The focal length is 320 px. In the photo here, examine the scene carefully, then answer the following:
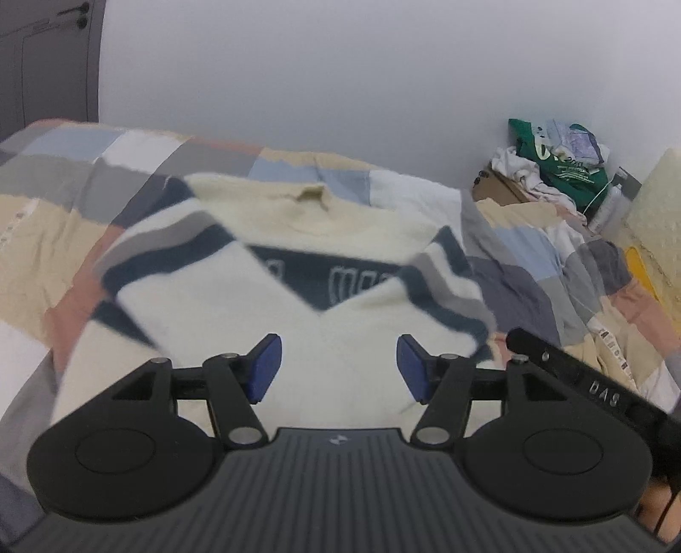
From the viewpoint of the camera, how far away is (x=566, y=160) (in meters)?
0.89

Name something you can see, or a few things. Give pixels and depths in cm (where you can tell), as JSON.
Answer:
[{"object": "sweater", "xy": [298, 323], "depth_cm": 30.8}, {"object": "bed", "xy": [55, 221]}]

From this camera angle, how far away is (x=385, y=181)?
1.981 ft

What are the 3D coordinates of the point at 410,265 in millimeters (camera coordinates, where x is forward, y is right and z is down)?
(423, 96, -7)

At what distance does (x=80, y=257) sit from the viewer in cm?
33.3

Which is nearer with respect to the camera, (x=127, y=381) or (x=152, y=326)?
(x=127, y=381)

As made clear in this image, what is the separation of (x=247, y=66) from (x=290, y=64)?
0.15m

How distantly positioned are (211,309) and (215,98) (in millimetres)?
1005

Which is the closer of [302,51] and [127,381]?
[127,381]

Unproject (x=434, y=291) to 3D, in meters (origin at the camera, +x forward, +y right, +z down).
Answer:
(0.428, 0.132, 0.029)

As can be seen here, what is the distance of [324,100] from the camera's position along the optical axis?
3.327 feet

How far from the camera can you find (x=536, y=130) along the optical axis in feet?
3.03

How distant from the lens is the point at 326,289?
0.40 metres

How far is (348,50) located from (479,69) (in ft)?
1.57

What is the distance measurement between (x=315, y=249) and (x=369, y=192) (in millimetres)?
243

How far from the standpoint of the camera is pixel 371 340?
14.29 inches

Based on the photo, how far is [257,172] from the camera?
0.60 meters

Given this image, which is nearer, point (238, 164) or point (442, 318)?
point (442, 318)
